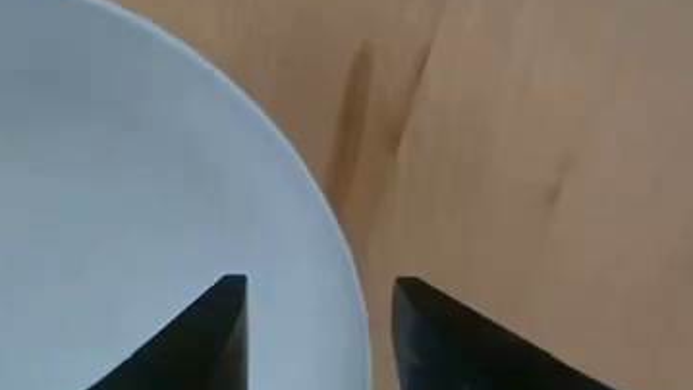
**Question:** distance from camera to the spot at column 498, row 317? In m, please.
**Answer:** Approximately 0.182 m.

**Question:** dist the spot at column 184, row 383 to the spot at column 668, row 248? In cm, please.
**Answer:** My estimate is 15.7 cm.

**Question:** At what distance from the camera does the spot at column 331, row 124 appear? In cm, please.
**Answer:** Its depth is about 16.5 cm.

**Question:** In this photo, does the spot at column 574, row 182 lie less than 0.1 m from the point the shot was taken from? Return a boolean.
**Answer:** False

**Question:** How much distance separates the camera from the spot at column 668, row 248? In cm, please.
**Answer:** It's 18.1 cm away.

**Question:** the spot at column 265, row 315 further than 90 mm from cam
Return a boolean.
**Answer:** True

